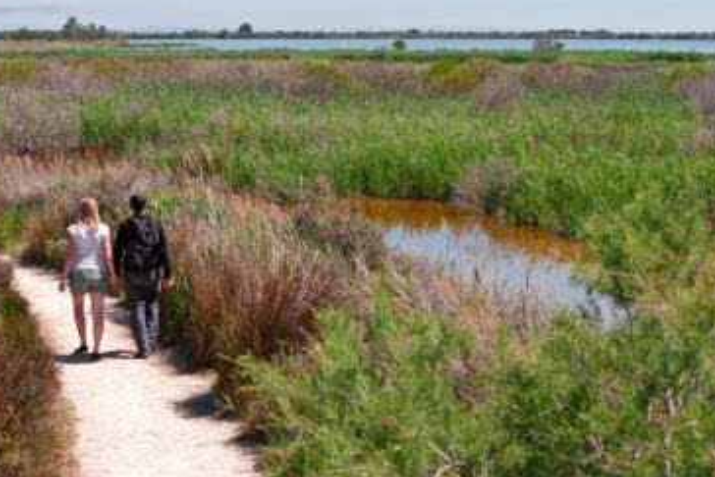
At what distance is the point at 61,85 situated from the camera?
32.9m

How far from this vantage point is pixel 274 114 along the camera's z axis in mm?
22261

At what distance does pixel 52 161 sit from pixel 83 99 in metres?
6.49

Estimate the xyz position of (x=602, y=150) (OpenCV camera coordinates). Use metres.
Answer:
(4.79, -1.73, 17.50)

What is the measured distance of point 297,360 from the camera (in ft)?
22.4

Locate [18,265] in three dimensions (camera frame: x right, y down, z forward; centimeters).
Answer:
(-452, 36, 1211)

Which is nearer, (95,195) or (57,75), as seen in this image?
(95,195)

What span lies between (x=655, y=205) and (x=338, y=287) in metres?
4.58

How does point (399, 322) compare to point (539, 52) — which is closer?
point (399, 322)

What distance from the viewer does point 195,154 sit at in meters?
18.6

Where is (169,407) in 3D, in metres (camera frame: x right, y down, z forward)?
(-1.50, 1.35, 7.29)

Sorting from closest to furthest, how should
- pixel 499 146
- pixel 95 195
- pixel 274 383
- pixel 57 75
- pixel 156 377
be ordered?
pixel 274 383
pixel 156 377
pixel 95 195
pixel 499 146
pixel 57 75

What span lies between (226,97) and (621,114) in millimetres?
11576

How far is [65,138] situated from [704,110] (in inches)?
684

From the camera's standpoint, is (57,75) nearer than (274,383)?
No

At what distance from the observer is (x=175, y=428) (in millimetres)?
6844

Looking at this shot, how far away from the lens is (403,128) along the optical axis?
68.7 feet

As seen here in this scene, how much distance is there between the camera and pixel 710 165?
1519 centimetres

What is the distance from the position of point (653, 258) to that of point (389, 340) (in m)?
2.33

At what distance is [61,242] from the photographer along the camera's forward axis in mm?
11873

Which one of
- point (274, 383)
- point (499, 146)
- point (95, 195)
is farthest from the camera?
point (499, 146)

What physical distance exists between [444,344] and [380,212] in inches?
517

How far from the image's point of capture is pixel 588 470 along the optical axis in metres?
3.89
